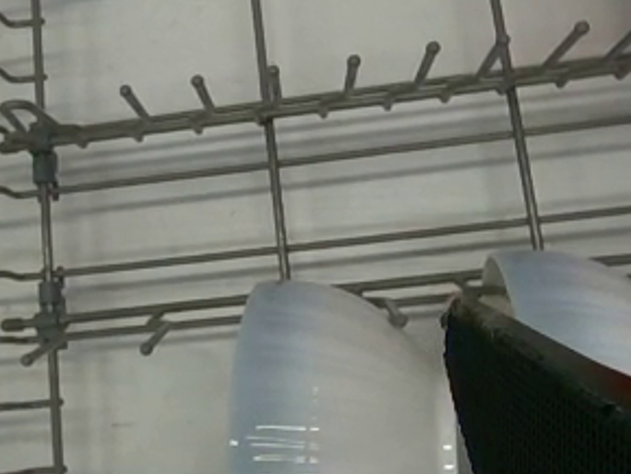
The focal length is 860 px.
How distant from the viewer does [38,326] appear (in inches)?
15.31

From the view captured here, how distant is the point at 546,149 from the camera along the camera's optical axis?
40.7cm

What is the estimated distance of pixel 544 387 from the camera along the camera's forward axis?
0.12 metres

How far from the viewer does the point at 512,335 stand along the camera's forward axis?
132mm

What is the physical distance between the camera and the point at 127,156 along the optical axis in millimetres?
415

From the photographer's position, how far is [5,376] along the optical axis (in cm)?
40.0

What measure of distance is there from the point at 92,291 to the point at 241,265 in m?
0.07

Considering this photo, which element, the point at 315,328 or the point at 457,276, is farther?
the point at 457,276

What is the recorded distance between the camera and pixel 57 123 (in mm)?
401

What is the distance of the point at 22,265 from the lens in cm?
40.8

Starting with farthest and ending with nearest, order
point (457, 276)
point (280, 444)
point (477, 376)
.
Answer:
point (457, 276)
point (280, 444)
point (477, 376)

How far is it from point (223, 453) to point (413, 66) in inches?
7.93

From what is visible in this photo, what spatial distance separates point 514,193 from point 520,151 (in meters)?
0.02

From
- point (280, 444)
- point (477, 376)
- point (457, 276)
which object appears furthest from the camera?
point (457, 276)

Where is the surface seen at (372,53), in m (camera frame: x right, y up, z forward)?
(0.026, 0.089, 0.418)

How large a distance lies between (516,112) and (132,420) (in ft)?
0.73

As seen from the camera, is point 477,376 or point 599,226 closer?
point 477,376

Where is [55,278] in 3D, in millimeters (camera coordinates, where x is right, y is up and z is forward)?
(-120, -19, 387)

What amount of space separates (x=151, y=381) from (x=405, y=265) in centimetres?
12.8

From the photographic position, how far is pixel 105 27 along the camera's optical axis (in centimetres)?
42.7

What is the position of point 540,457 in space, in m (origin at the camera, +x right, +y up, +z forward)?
(0.029, -0.029, 0.119)

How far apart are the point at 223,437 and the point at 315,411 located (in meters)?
0.16

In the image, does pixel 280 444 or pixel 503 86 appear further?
pixel 503 86
